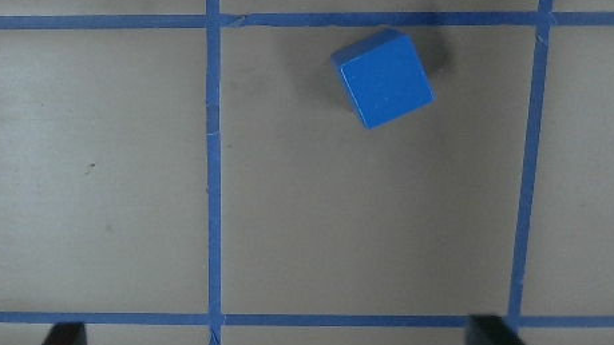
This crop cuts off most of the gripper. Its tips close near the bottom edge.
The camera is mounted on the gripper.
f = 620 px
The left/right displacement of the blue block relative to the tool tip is 0.089 metres right.
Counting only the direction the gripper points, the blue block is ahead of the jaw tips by 0.255 metres.
